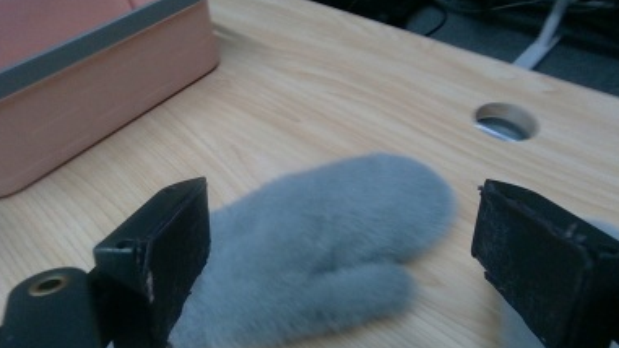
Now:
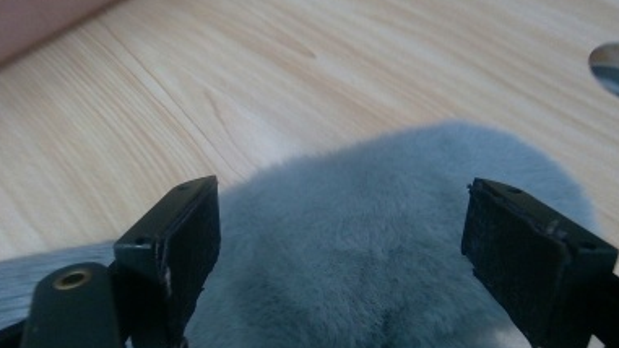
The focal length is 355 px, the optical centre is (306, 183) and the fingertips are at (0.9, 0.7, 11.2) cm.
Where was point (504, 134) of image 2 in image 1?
[408, 158]
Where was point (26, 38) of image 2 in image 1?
[122, 119]
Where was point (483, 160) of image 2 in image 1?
[389, 172]
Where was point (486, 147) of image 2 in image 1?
[392, 164]
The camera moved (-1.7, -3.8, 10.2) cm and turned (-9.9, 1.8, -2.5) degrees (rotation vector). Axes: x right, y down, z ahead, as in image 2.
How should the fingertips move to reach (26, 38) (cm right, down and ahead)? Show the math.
In image 1: (122, 119)
Lens distortion: small
Without the rotation = (122, 119) rotated by (9.9, -1.8, 2.5) degrees = (102, 42)
Shift in x = 102 − 26 = 76 px
Pixels from centre = 102 − 306 = -204 px
Depth = (focal length × move right − pixels from centre × move ahead) ÷ shift = (355 × (-1.7) − (-204) × 10.2) ÷ 76 = (-603.5 − (-2080.8)) ÷ 76 = 1477.3 ÷ 76 = 19.4 cm
Right of the camera ≈ -15.5 cm
Down from the camera ≈ -8.1 cm
From the fingertips = (right, down, depth) − fingertips = (-15.5, -8.1, 19.4) − (0.9, 0.7, 11.2) = (-16.4, -8.8, 8.2) cm
Between the fingers? no
